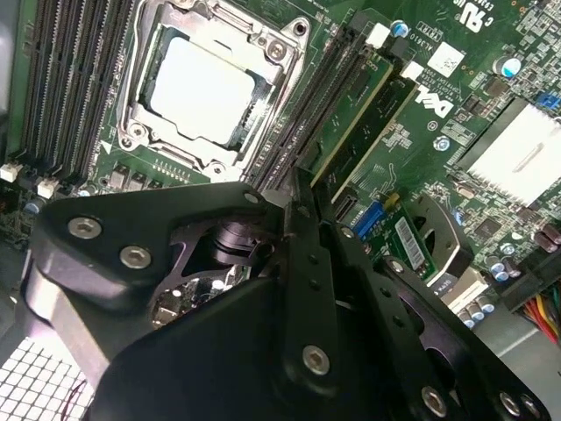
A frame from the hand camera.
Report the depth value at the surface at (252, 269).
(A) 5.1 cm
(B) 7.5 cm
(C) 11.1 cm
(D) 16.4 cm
C
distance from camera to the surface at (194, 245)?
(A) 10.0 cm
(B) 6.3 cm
A
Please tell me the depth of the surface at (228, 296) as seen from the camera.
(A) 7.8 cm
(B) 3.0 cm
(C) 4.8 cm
A
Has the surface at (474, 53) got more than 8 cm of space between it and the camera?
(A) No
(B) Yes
B
